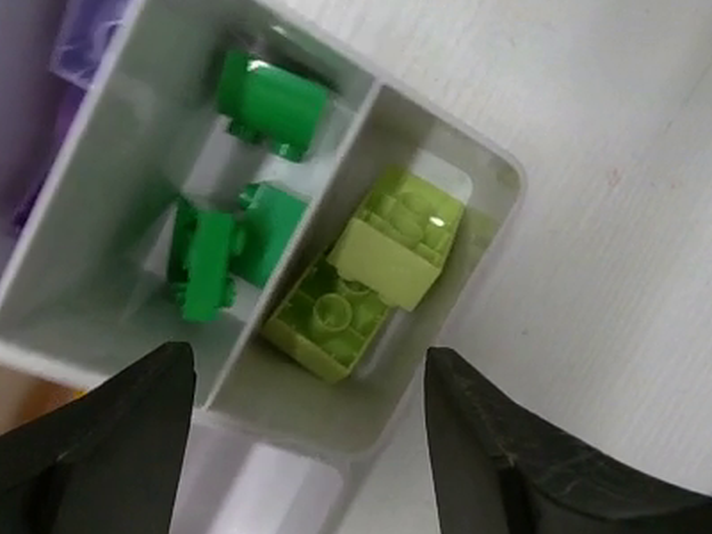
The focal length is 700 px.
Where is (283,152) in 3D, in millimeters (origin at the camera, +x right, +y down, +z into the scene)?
(-24, -37, 227)

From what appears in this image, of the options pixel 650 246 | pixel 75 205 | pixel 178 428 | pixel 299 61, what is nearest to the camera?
pixel 178 428

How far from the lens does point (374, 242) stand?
0.21m

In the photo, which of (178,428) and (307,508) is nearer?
(178,428)

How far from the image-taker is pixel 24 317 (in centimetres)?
16.2

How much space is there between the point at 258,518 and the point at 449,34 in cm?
19.6

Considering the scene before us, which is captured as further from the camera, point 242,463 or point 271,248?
point 242,463

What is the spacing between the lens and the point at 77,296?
19.2 centimetres

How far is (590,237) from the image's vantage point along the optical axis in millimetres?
259

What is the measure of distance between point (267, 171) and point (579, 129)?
0.11 m

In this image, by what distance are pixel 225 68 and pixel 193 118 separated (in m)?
0.02

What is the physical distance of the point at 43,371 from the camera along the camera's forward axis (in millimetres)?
155

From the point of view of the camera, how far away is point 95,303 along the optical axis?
19.8 cm

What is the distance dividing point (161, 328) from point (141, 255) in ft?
0.18

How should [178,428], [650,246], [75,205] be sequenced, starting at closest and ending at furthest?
[178,428] → [75,205] → [650,246]

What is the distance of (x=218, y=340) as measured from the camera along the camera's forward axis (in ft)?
0.67

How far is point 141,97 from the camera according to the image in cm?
16.5

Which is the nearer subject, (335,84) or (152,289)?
(335,84)

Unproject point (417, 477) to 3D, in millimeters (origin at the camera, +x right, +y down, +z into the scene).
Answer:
(24, 82, 271)

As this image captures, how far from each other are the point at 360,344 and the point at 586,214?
9.7cm

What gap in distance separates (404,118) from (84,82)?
0.09 m

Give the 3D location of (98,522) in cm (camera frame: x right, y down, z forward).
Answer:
(-3.4, 3.4, 9.0)

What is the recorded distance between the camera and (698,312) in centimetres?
26.2
